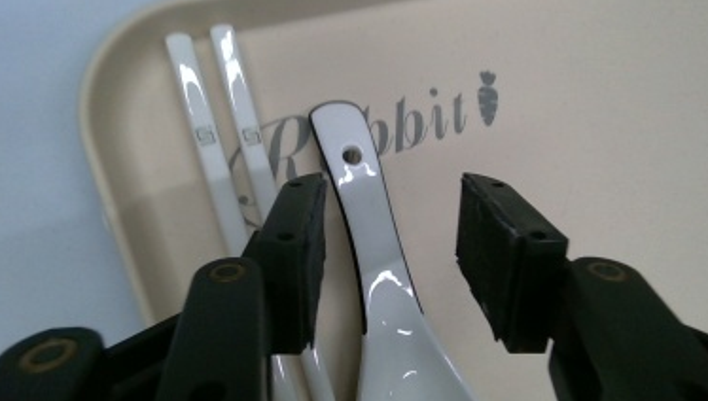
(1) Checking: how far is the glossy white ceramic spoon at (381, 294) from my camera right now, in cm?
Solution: 12.2 cm
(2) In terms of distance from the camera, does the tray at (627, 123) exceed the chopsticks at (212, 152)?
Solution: Yes
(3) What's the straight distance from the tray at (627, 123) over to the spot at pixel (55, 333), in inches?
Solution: 7.7 in
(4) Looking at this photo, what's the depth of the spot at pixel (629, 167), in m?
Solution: 0.163 m
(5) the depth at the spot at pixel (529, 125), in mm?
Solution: 152 mm
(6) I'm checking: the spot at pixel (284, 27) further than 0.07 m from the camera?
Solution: Yes
